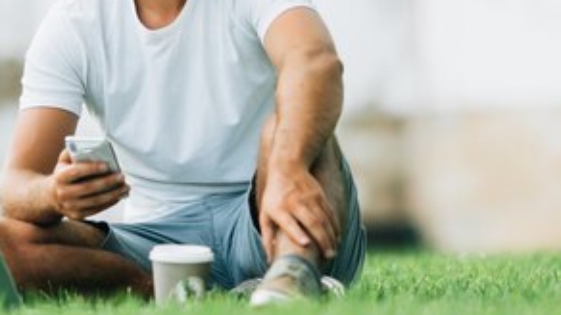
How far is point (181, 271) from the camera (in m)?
4.301
